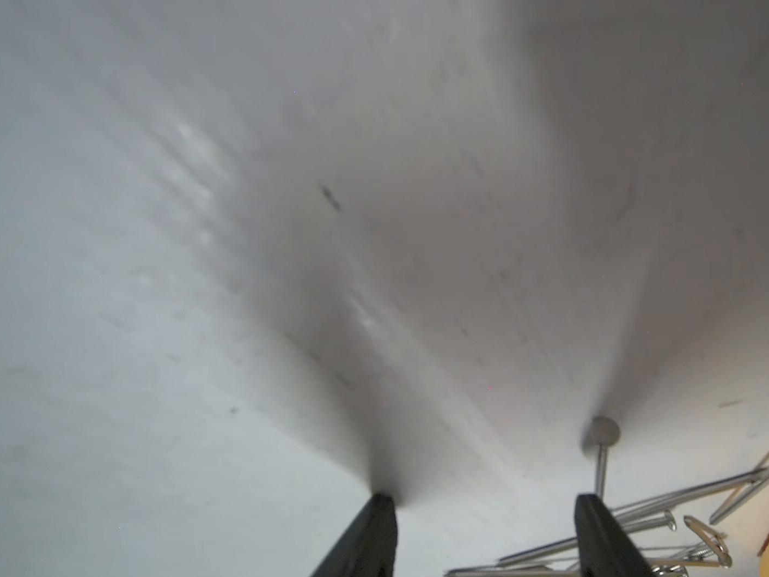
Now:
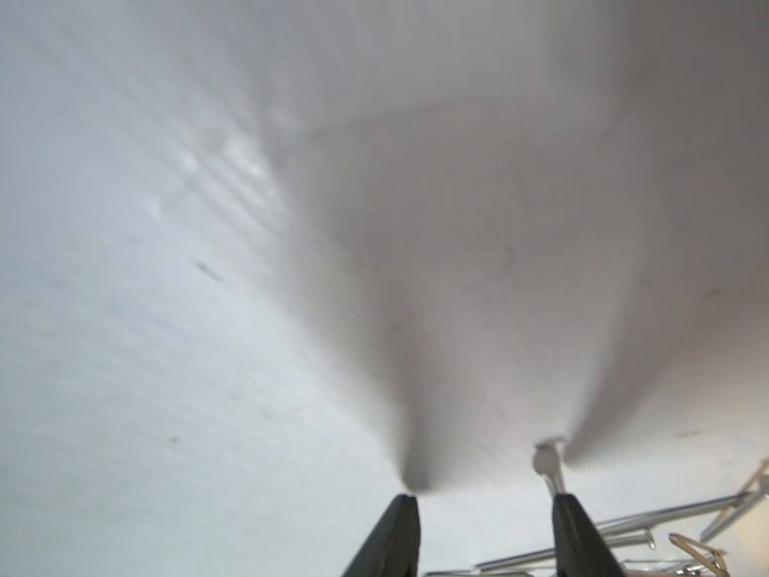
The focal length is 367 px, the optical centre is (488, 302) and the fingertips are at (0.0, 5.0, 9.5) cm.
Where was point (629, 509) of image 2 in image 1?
[654, 490]
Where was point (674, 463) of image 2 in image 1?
[711, 437]
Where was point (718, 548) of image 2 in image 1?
[720, 531]
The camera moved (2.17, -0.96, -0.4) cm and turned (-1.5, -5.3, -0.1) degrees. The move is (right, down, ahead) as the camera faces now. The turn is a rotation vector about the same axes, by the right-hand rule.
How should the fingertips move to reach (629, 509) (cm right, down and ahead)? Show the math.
Match in image 1: (654, 490)
Lens distortion: small
With the camera's turn undone = (654, 490) rotated by (1.5, 5.3, 0.1) degrees = (694, 487)
Disparity in x = 694 - 629 = 65 px
Pixels from centre = 694 - 488 = 206 px
Depth = (focal length * move right - pixels from centre * move ahead) / disparity = (367 * 2.17 - 206 * (-0.4)) / 65 = (796.39 - (-82.4)) / 65 = 878.79 / 65 = 13.5 cm
Right of the camera ~ 5.2 cm
Down from the camera ~ 7.1 cm
Offset = (right, down, depth) - fingertips = (5.2, 7.1, 13.5) - (0.0, 5.0, 9.5) = (5.2, 2.1, 4.0) cm
Between the fingers? no
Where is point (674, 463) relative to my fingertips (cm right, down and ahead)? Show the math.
Match in image 1: (711, 437)
Lens distortion: small
With the camera's turn undone = (711, 437) rotated by (1.5, 5.3, 0.1) degrees = (758, 435)
Disparity in x = 758 - 674 = 84 px
Pixels from centre = 758 - 488 = 270 px
Depth = (focal length * move right - pixels from centre * move ahead) / disparity = (367 * 2.17 - 270 * (-0.4)) / 84 = (796.39 - (-108)) / 84 = 904.39 / 84 = 10.8 cm
Right of the camera ~ 5.5 cm
Down from the camera ~ 4.4 cm
Offset = (right, down, depth) - fingertips = (5.5, 4.4, 10.8) - (0.0, 5.0, 9.5) = (5.5, -0.6, 1.3) cm
Between the fingers? no
